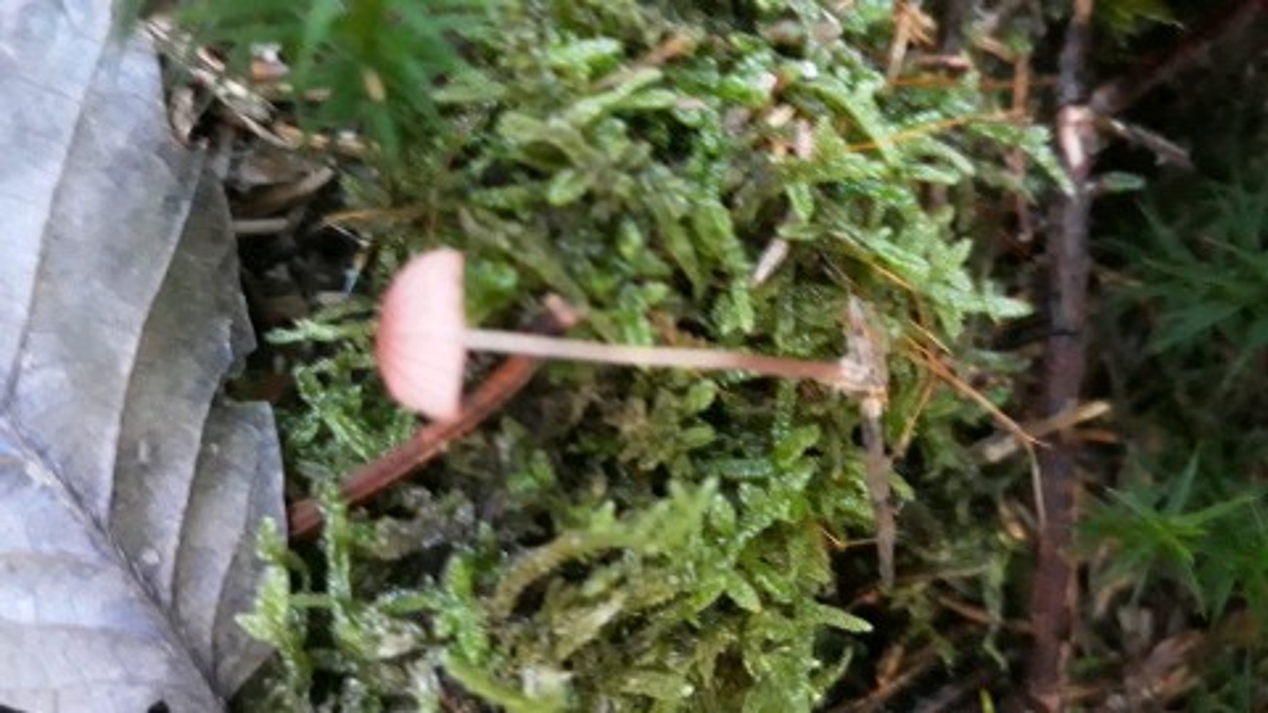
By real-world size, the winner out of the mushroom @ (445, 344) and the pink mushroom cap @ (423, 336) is the mushroom.
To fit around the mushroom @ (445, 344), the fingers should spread 1.4 centimetres.
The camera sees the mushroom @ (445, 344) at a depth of 18.5 centimetres.
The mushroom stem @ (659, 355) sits 18.9 centimetres from the camera.
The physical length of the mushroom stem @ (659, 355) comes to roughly 3.4 centimetres.
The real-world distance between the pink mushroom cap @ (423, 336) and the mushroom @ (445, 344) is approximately 0.2 centimetres.
